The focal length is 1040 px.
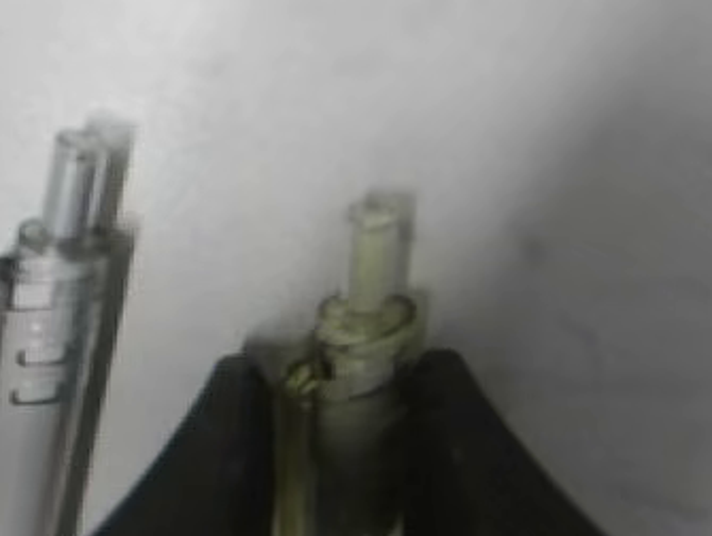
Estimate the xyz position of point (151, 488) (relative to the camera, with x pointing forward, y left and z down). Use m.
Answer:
(0.089, 0.017, 0.019)

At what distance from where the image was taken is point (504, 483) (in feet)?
0.298

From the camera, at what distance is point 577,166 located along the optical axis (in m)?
0.106

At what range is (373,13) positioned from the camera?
0.334 ft

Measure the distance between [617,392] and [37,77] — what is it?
0.070 metres

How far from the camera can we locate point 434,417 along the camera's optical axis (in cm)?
10.3

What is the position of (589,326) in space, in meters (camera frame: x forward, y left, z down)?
(0.112, -0.025, 0.006)

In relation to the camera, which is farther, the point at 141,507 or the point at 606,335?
the point at 606,335

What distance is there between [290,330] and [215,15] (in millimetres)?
35

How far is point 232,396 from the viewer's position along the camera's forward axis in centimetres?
10.6

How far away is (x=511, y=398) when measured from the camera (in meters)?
0.116

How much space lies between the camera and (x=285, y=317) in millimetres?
115

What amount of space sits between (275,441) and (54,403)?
0.98 inches

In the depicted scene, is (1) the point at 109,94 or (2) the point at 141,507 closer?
(2) the point at 141,507

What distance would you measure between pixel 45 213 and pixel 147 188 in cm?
1.1

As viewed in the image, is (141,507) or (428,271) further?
(428,271)

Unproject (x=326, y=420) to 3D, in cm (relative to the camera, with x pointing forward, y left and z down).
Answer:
(11.2, 0.3, 1.6)

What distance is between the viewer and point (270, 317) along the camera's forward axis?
0.377ft

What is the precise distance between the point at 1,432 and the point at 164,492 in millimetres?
37

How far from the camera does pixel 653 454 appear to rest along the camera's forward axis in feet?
0.384
